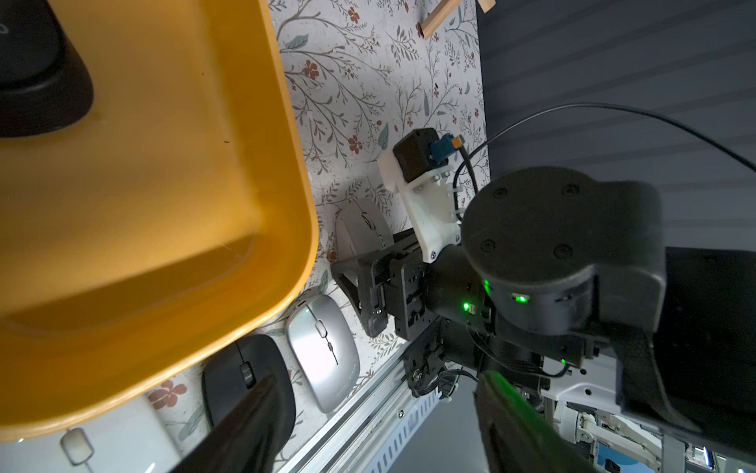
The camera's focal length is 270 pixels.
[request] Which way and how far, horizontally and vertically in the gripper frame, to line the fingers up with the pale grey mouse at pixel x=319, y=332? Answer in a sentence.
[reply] Aligning the claw with the pale grey mouse at pixel x=319, y=332 in the tool frame takes 5.0 cm to the left and 8.7 cm down.
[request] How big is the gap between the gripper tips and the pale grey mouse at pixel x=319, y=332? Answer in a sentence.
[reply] Measured at the fingertips, my distance to the pale grey mouse at pixel x=319, y=332 is 14.8 cm.
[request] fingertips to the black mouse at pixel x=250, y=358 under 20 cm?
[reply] Yes
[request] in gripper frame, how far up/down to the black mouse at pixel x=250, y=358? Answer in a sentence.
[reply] The TCP, moving up or down in the gripper's own frame to center on the black mouse at pixel x=250, y=358, needs to go 7.2 cm down.
